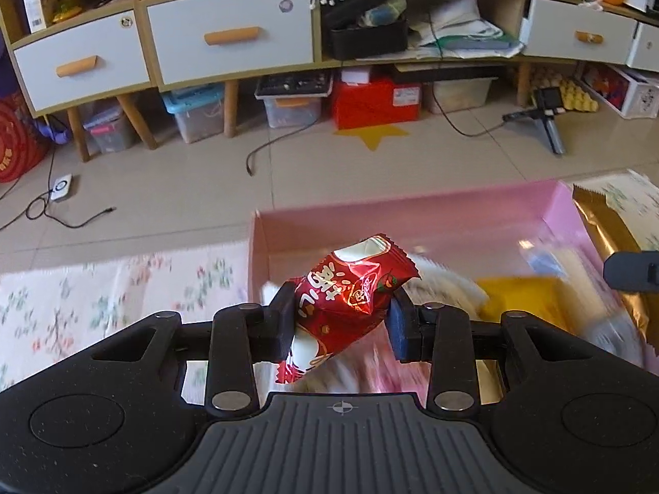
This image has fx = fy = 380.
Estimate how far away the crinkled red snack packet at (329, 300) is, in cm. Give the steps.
Physical size ≈ 3.0 cm
Opposite edges: (309, 270), (357, 340)
Apparent size = √((357 − 309)² + (340 − 270)²) = 85 px
Distance = focal length × physical size ÷ apparent size = 380 × 3.0 ÷ 85 = 13.4 cm
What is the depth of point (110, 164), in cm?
89.9
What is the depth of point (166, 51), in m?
0.75
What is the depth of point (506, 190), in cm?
28.1
